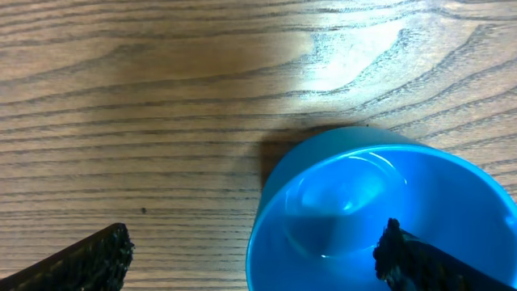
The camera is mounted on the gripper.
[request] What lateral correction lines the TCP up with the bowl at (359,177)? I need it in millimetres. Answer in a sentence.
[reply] The side offset from the fingertips to the bowl at (359,177) works out to 48 mm right.
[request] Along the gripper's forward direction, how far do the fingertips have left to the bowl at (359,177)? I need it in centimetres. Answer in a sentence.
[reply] Looking down the gripper's axis, the fingertips are behind the bowl at (359,177) by 3 cm.
